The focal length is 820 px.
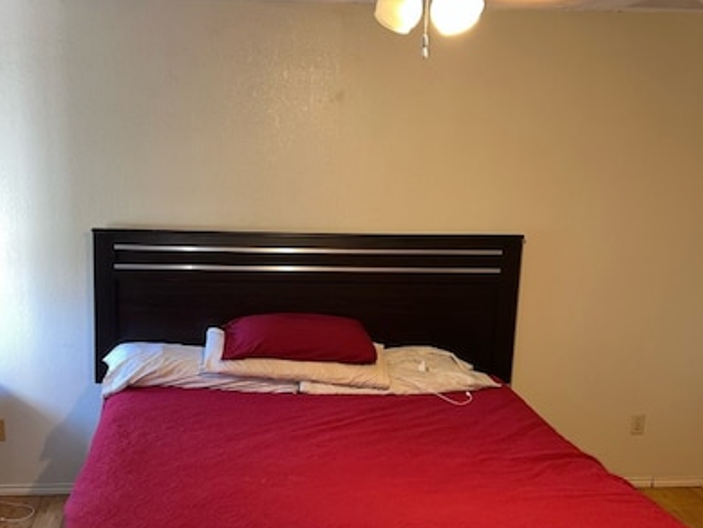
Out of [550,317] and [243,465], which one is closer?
[243,465]

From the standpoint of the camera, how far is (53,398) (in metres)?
3.57

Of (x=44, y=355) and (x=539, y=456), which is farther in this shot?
(x=44, y=355)

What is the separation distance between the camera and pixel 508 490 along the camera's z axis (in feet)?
7.92

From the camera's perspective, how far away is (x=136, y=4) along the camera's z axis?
134 inches

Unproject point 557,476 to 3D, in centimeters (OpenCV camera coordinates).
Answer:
(63, 65, 254)

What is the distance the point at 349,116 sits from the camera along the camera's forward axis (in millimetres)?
3614

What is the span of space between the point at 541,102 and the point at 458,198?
55cm

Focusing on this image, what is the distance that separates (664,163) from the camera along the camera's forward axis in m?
3.90

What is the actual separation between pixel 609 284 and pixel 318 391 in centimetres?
155

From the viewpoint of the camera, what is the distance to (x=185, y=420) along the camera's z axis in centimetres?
284

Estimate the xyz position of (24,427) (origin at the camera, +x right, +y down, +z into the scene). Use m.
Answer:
(-1.48, 0.74, 3.57)

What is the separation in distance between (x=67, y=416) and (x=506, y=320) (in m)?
2.05

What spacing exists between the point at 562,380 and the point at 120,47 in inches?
98.7

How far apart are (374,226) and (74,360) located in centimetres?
147

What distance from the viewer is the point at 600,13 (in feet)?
12.2

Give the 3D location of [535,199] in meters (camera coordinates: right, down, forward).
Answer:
(0.82, -0.28, 3.81)

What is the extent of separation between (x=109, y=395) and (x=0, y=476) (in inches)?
34.8

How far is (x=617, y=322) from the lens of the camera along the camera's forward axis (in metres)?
3.96

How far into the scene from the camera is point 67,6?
3.35 meters

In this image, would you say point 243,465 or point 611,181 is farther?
point 611,181
